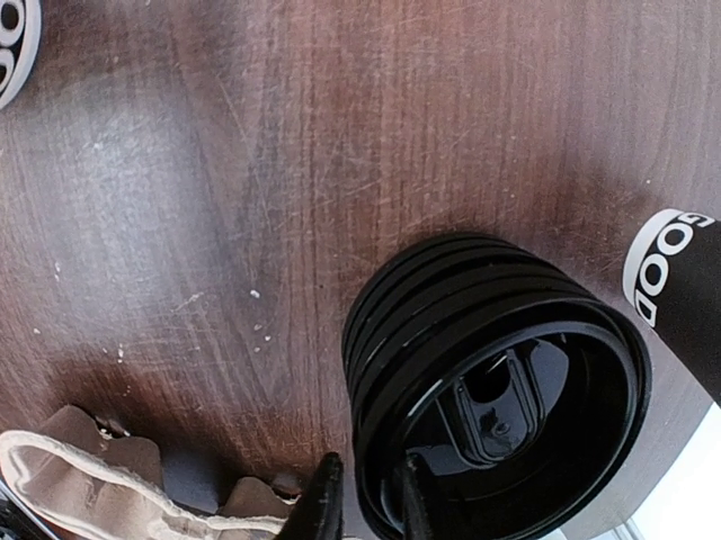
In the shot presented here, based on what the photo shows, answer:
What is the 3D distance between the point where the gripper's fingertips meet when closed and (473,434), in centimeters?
3.1

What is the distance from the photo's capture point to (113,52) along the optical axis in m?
0.099

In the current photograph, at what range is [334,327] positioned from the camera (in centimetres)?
15.8

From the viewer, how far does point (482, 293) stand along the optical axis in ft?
0.318

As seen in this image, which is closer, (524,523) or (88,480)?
(524,523)

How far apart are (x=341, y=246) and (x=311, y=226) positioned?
1.4cm

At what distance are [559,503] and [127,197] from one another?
188 millimetres

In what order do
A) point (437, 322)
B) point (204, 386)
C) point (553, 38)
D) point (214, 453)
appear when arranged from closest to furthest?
point (437, 322), point (553, 38), point (204, 386), point (214, 453)

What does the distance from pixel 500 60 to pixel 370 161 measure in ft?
0.206

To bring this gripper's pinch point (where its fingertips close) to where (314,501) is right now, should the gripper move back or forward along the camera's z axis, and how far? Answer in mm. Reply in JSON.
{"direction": "back", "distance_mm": 24}

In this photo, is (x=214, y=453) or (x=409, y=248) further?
(x=214, y=453)

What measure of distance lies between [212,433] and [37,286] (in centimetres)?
11.5

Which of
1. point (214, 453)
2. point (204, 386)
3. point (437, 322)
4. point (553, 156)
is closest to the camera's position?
point (437, 322)

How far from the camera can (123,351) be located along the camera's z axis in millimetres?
149

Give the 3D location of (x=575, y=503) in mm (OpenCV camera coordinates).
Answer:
(70, 80, 99)

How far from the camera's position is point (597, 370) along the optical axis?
10.2 cm

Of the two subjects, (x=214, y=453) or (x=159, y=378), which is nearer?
(x=159, y=378)

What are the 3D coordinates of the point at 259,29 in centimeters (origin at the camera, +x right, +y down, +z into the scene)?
(-3.5, -7.8, 10.6)

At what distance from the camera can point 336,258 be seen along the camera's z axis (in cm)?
14.5

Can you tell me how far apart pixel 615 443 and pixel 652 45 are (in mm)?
170

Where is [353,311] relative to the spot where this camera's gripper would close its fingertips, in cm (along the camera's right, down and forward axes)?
(-0.7, -3.7, 5.6)

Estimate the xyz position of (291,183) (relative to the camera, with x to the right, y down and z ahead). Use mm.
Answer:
(-26, -29, 130)

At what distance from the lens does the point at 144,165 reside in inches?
4.66

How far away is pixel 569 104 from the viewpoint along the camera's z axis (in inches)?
5.14

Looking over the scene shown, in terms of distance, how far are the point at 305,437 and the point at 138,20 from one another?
201mm

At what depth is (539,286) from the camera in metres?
0.093

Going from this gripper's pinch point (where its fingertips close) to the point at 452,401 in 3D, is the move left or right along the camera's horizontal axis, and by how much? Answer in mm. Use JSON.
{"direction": "right", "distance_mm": 22}
